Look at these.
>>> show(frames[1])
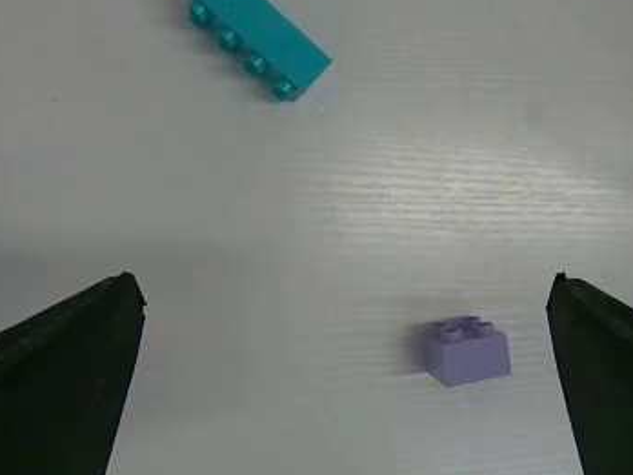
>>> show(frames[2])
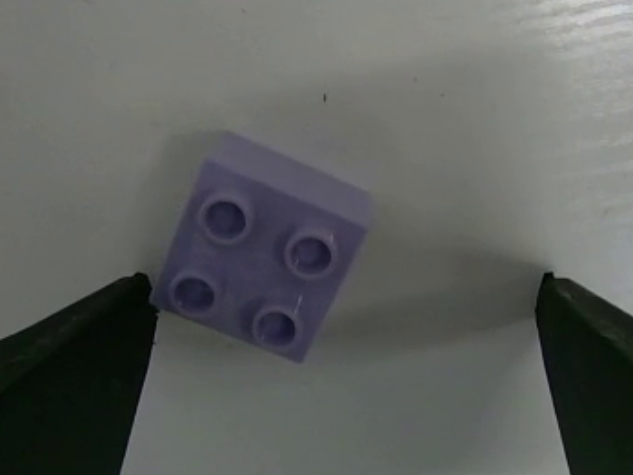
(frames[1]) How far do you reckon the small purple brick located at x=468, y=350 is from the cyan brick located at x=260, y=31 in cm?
Roughly 16.6 centimetres.
